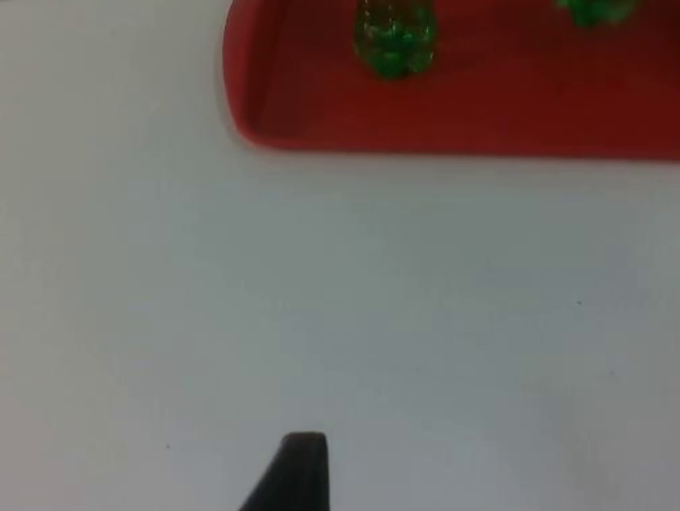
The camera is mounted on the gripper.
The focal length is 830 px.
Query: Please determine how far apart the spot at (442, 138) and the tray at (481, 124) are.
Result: 3.2 centimetres.
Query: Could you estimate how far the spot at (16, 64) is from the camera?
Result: 65.8 centimetres.
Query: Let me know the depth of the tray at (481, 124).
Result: 58.2 centimetres.
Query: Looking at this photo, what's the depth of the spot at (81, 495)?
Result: 42.6 centimetres.
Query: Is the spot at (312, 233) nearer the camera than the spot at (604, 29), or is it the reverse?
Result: The spot at (312, 233).
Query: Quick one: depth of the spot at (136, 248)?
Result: 53.0 centimetres.
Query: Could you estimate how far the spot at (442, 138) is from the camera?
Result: 57.4 centimetres.
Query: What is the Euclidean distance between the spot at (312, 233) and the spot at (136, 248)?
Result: 11.2 centimetres.
